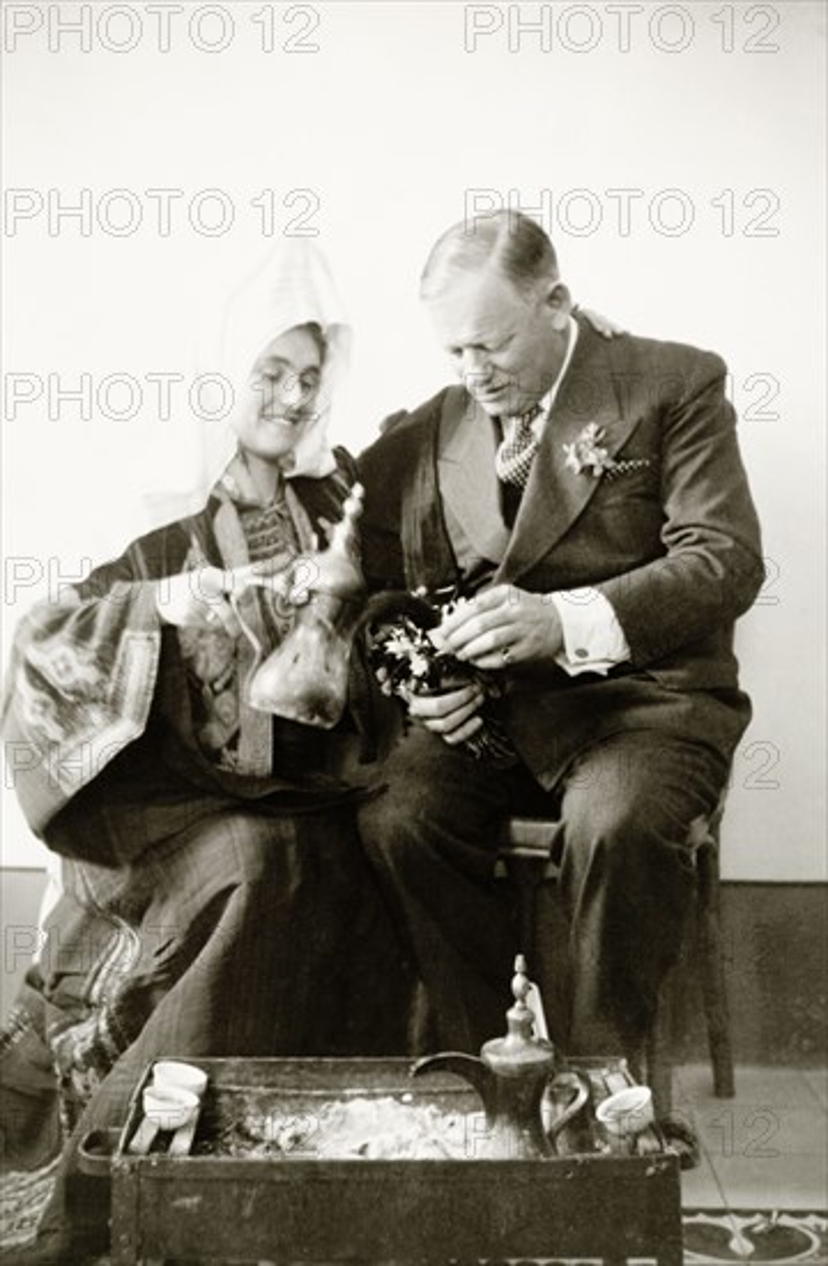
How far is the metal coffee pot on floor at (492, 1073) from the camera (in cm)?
206.6
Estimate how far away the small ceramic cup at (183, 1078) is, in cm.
222.9
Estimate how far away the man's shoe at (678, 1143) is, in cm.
272.9
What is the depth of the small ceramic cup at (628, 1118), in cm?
205.7
